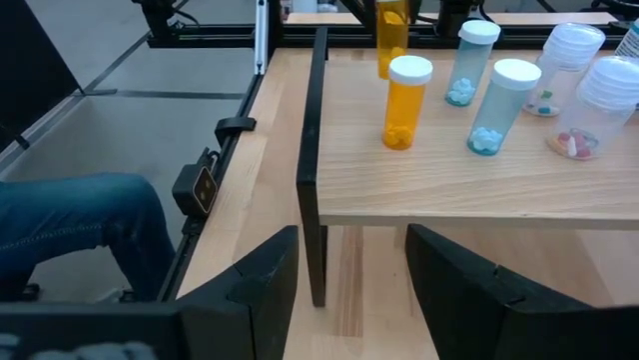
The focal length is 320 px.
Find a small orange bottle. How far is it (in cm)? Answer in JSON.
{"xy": [411, 68], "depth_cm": 19.8}
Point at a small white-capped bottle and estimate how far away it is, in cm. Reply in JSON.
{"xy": [480, 31], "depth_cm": 23.4}
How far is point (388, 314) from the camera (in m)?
0.30
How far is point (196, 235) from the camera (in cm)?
36.5
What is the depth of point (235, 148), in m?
0.46
